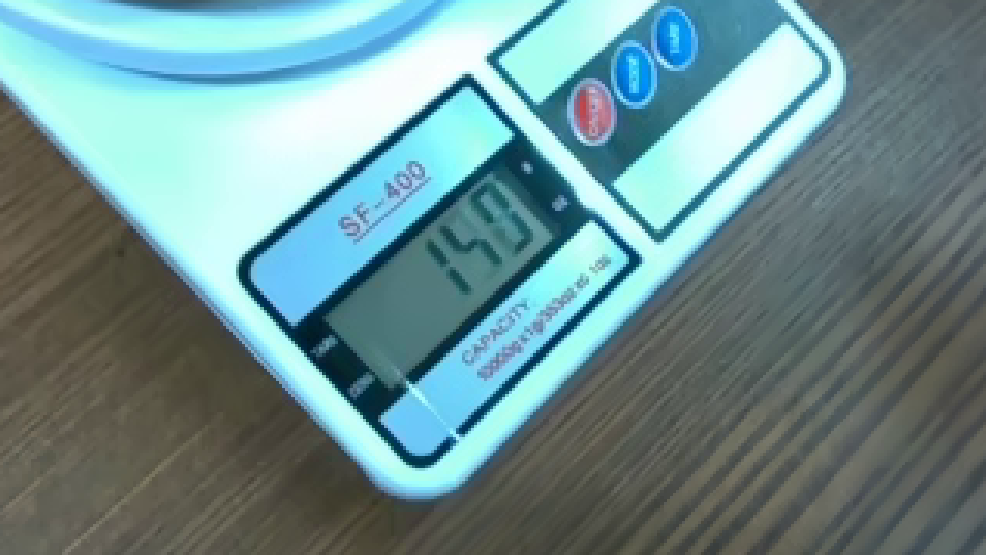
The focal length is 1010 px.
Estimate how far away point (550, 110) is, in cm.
22.1
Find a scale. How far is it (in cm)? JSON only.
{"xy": [426, 137], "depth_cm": 21.3}
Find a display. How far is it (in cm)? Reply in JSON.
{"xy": [472, 246], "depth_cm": 21.1}
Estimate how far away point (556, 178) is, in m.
0.22
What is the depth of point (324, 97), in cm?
21.1
